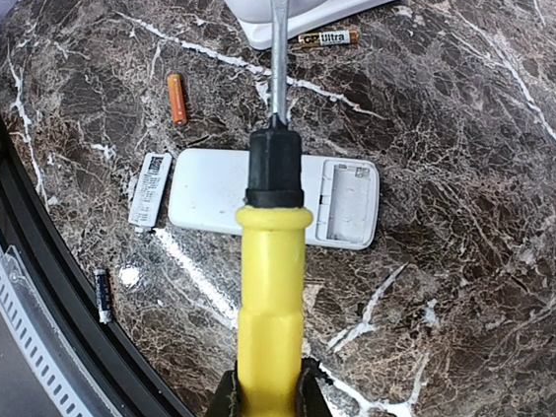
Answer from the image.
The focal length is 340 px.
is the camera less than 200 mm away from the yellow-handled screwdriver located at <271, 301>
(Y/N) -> Y
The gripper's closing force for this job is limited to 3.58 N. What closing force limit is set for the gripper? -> 3.58 N
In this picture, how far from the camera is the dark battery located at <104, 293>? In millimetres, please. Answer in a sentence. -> In camera coordinates, the dark battery located at <104, 293> has a depth of 229 mm.
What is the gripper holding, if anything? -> A yellow-handled screwdriver
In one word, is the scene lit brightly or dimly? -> Brightly
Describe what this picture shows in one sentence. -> A tool with a yellow handle and a metal shaft is held above a brown marbled surface, where a white remote with an open battery compartment lies among loose batteries and a detached cover.
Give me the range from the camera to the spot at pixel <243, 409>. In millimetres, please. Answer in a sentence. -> The spot at pixel <243, 409> appears at a camera distance of 74 mm.
